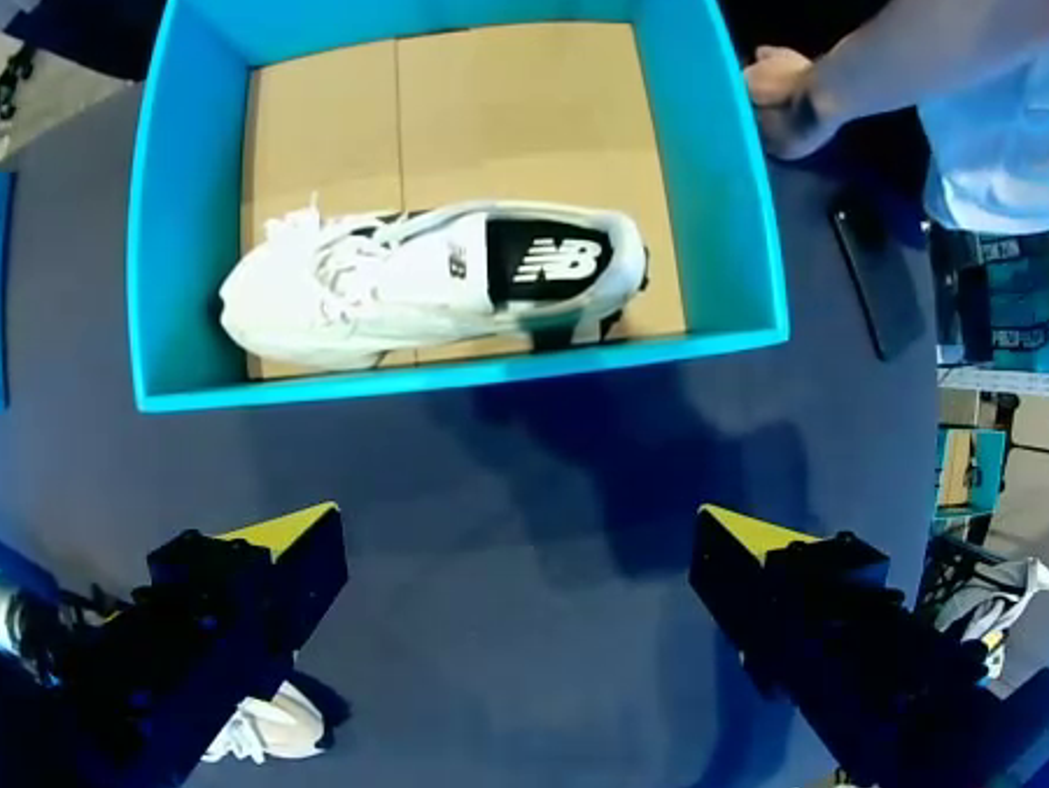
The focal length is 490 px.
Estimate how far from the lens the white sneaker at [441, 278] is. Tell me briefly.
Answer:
That's 10.2 in.
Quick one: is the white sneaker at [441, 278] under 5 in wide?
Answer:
yes
